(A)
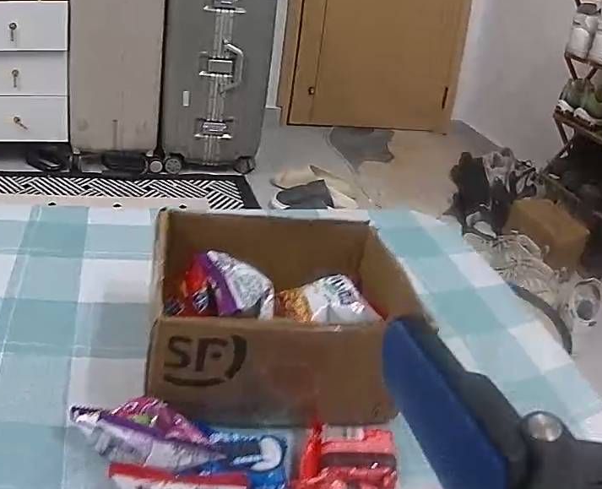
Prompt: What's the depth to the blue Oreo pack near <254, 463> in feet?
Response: around 1.1 feet

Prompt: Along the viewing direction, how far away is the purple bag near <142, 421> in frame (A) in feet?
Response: around 1.0 feet

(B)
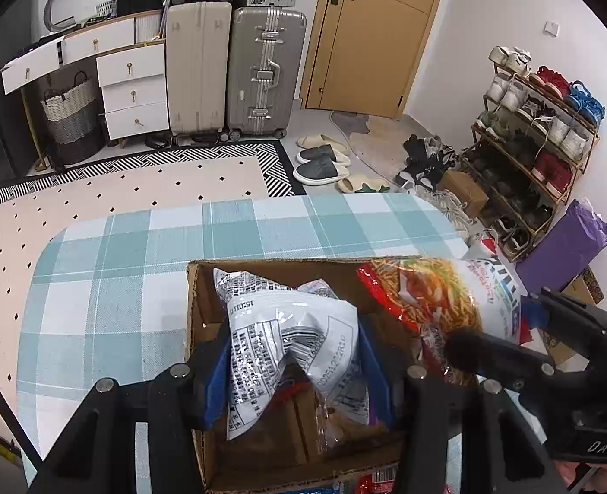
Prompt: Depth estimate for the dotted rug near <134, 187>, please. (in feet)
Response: around 3.3 feet

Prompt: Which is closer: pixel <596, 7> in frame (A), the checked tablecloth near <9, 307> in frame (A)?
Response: the checked tablecloth near <9, 307> in frame (A)

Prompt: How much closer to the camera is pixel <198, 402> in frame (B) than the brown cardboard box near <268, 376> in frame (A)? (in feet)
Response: 1.0 feet

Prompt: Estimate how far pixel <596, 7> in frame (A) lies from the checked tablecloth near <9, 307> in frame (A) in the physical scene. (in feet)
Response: around 6.0 feet

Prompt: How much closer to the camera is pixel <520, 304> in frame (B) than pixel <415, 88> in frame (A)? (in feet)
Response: 7.7 feet

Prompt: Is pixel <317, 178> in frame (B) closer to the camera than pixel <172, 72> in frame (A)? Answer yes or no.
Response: yes

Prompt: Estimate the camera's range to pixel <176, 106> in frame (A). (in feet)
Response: around 5.3 feet

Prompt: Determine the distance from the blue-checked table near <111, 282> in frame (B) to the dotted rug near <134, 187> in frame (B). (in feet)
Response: around 3.1 feet

